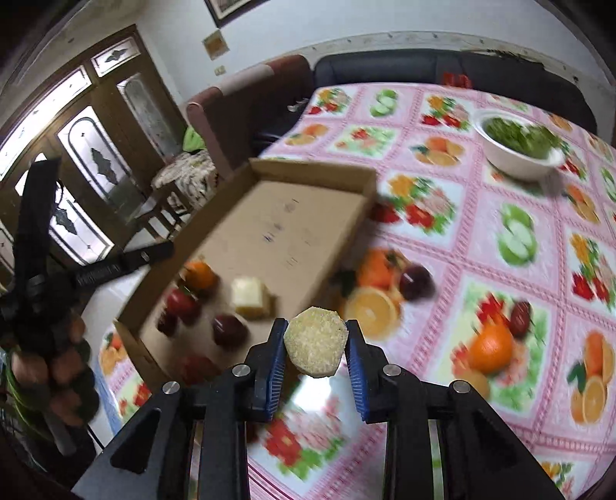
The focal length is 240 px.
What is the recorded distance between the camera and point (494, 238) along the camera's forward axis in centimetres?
18.6

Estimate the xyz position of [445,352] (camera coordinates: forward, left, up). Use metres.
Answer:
(0.149, -0.097, -0.065)

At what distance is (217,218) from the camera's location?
1.025 feet

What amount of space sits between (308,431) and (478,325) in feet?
0.498

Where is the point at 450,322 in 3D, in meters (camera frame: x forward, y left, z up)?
(0.160, -0.107, -0.045)

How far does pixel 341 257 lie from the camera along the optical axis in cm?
20.7

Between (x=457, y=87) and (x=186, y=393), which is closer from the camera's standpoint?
(x=186, y=393)

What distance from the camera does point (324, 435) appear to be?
0.137 m

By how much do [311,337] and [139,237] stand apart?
9.986ft

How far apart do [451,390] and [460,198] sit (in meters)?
0.234

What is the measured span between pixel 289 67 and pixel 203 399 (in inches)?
71.91

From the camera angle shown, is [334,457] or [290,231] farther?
[290,231]

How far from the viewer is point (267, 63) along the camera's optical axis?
1123 mm

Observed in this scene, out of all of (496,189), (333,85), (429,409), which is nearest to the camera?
(429,409)

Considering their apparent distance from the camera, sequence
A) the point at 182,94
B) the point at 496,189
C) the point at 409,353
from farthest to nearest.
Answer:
the point at 182,94
the point at 496,189
the point at 409,353

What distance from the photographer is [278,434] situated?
0.472 feet

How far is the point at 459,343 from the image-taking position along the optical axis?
149mm

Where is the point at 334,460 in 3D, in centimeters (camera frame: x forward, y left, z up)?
(12.3, -1.4, -13.6)

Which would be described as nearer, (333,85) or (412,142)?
(412,142)

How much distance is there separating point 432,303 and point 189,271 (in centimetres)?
23.1

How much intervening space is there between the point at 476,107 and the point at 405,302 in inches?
15.57

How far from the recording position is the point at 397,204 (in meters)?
0.249

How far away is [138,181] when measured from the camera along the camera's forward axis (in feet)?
7.330
